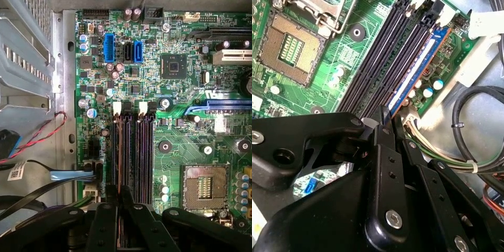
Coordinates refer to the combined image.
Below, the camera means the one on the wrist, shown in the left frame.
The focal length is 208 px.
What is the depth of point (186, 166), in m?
0.189
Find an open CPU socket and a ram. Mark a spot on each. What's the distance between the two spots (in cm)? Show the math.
Open CPU socket: pixel (206, 187), depth ~ 19.1 cm
Ram: pixel (119, 152), depth ~ 17.5 cm
Gap in the image plane ~ 8.9 cm
Depth gap = 19.1 - 17.5 = 1.6 cm
Distance = sqrt(gap in the image plane**2 + depth gap**2) = sqrt(8.9**2 + 1.6**2) = 9.0 cm
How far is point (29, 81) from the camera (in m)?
0.117
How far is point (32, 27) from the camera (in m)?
0.123
